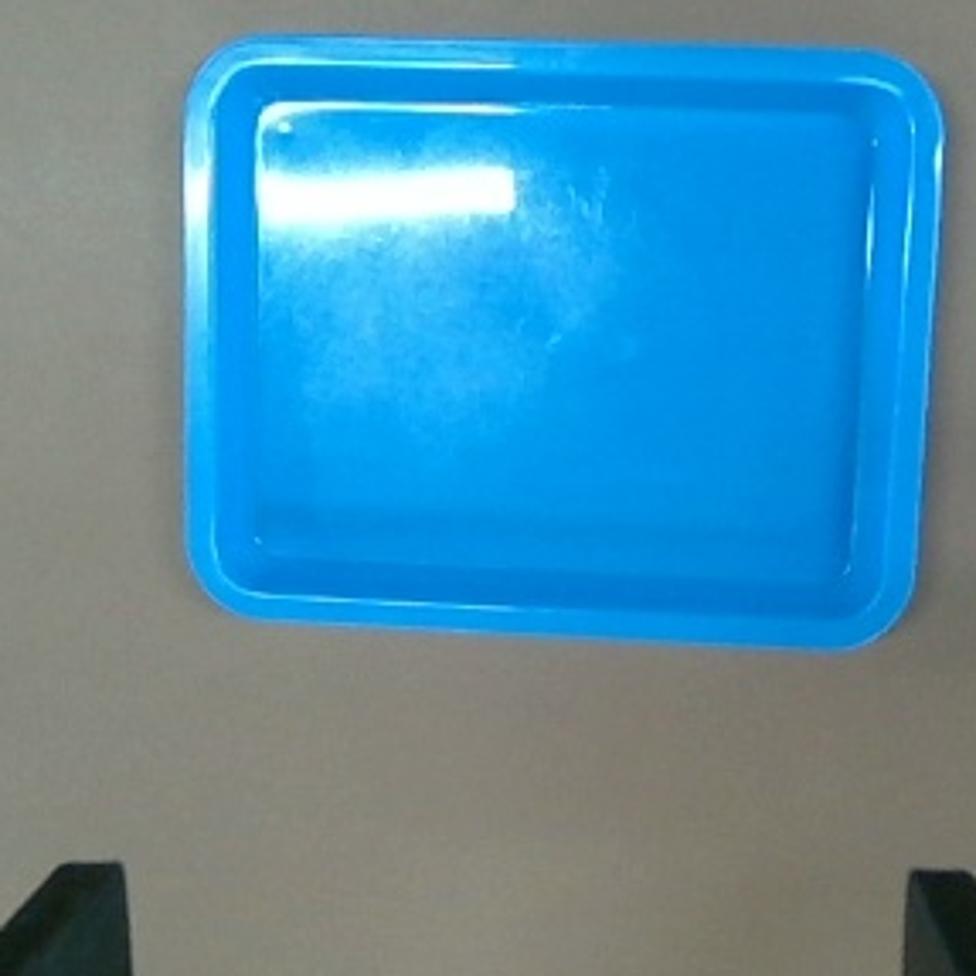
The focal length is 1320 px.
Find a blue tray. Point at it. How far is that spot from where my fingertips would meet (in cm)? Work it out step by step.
Where the fingertips would meet: pixel (516, 941), depth ≈ 16.4 cm
Blue tray: pixel (562, 317), depth ≈ 61.4 cm
Ahead = object depth - fingertip depth = 61.4 - 16.4 = 45.0 cm
Right of the fingertips ≈ -0.7 cm
Down from the fingertips ≈ -12.0 cm
Distance = sqrt(ahead^2 + right^2 + down^2) = sqrt(45.0^2 + (-0.7)^2 + (-12.0)^2) = 46.6 cm
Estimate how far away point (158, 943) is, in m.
0.664
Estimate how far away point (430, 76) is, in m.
0.584
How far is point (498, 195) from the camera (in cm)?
60.9
